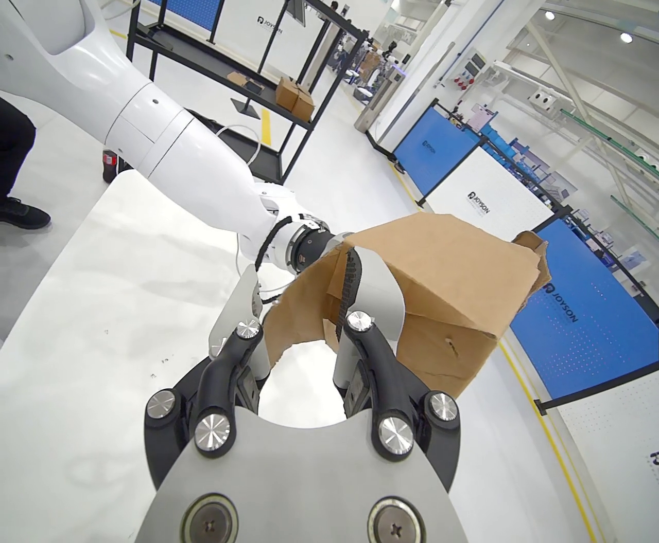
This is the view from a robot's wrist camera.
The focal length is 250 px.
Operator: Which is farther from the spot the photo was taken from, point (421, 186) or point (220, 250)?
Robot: point (421, 186)
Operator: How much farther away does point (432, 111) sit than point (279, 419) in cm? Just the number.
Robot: 283
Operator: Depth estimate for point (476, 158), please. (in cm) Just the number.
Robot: 266
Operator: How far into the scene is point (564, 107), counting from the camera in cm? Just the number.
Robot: 338
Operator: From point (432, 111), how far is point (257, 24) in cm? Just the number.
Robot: 251
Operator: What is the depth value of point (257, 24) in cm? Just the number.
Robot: 305
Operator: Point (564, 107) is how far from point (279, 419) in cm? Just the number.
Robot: 564
